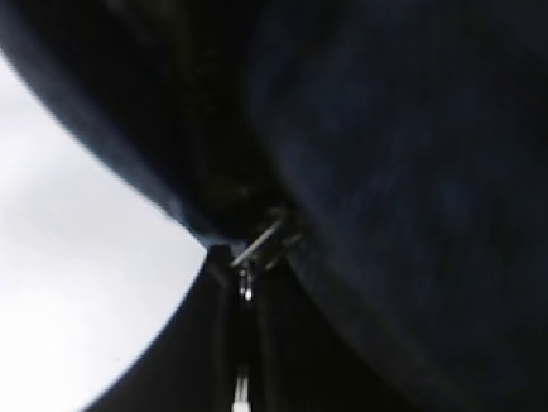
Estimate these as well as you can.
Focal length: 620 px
- At what distance from the camera does the spot at (x=37, y=109) appear?
A: 22.7 centimeters
B: 14.6 centimeters
- A
- Which one is more distant from the lens: the spot at (x=32, y=215) or the spot at (x=388, y=387)?
A: the spot at (x=32, y=215)
B: the spot at (x=388, y=387)
- A
- how far between the spot at (x=32, y=215) and the spot at (x=37, y=109)
A: 2.2 centimeters
B: 4.5 centimeters
- B
- Is the spot at (x=206, y=303) further away from the camera than the spot at (x=19, y=81)?
A: No
B: Yes
- A
- What distance is the spot at (x=124, y=292) from the camera at?
A: 6.0 centimeters
B: 12.9 centimeters
C: 18.9 centimeters
D: 8.8 centimeters
- C
- The spot at (x=388, y=387) and the spot at (x=89, y=252): distance?
A: 14.2 centimeters
B: 24.2 centimeters
- A
- How far back from the lens is the spot at (x=89, y=252)?
A: 19.7 centimeters
B: 10.2 centimeters
C: 5.3 centimeters
- A
